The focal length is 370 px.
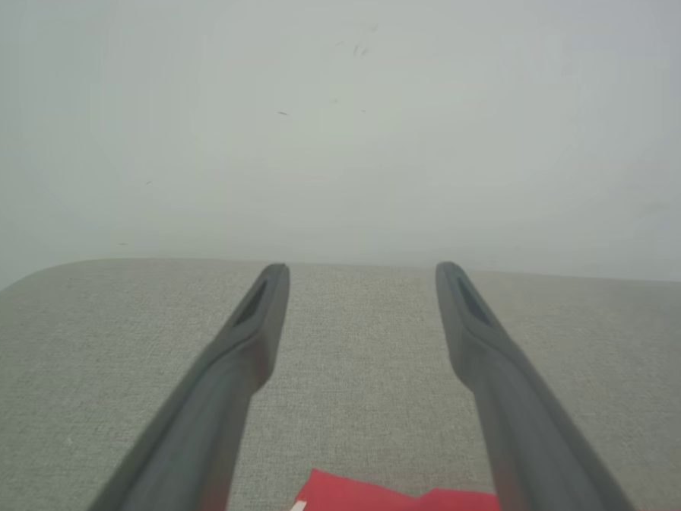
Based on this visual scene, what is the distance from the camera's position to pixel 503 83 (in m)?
0.53

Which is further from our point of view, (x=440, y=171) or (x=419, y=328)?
(x=440, y=171)

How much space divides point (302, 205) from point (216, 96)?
0.667ft

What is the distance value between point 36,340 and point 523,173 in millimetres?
654

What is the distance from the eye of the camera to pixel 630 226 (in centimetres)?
62.5

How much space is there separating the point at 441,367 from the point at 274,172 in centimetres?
41.5

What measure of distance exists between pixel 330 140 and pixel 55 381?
1.442 ft

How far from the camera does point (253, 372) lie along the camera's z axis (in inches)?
3.21

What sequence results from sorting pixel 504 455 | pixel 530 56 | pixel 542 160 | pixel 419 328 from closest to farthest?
pixel 504 455, pixel 419 328, pixel 530 56, pixel 542 160

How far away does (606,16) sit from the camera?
48.2cm

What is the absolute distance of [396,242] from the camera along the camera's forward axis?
0.65 metres

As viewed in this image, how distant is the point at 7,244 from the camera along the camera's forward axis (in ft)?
2.28

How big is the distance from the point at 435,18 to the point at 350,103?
0.16 meters

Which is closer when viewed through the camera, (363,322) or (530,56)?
(363,322)

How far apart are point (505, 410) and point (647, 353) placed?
1.284 feet

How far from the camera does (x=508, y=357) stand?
0.07m

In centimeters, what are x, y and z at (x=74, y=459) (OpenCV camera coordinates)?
(-16.6, 12.7, 24.4)

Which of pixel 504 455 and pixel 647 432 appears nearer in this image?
pixel 504 455

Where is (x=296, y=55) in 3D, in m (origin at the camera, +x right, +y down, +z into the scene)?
(-0.061, -0.283, 0.526)

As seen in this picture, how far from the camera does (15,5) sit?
0.52m

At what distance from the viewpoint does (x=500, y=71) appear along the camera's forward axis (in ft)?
1.71

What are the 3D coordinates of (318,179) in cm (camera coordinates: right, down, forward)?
(-3.4, -12.3, 60.7)

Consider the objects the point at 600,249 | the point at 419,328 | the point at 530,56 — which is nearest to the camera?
the point at 419,328
